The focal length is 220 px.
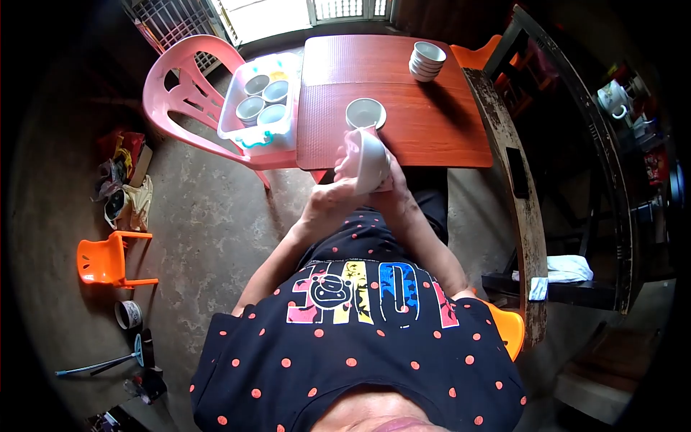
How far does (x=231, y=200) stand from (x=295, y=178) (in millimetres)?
387

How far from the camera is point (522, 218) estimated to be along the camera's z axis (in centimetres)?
55.4

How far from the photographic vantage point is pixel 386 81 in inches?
23.94

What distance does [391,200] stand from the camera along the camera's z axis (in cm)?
34.4

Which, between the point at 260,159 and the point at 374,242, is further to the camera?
the point at 260,159

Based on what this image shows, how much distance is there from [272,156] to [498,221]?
122.6 centimetres

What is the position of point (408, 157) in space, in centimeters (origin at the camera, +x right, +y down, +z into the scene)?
(16.9, -15.5, 56.8)

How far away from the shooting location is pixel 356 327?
209mm

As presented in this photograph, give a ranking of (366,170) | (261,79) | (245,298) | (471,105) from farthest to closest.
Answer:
(261,79) → (471,105) → (245,298) → (366,170)

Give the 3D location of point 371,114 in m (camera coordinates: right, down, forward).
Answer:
(0.066, -0.253, 0.519)

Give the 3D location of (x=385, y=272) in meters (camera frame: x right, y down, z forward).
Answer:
(0.051, 0.075, 0.278)

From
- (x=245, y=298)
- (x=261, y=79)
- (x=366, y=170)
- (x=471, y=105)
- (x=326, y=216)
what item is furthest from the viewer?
(x=261, y=79)

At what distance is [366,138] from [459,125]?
45.9 centimetres

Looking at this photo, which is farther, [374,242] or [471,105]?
[471,105]

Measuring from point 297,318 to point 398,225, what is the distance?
209 millimetres

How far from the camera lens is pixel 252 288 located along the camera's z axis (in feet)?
1.19

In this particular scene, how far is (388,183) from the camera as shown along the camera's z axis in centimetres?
32.8

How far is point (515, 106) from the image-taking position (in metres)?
1.13

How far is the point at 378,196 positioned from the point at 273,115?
0.45 metres

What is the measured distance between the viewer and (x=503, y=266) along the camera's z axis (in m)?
1.05

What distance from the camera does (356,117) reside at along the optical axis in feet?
1.70

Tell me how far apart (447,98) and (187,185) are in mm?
1491
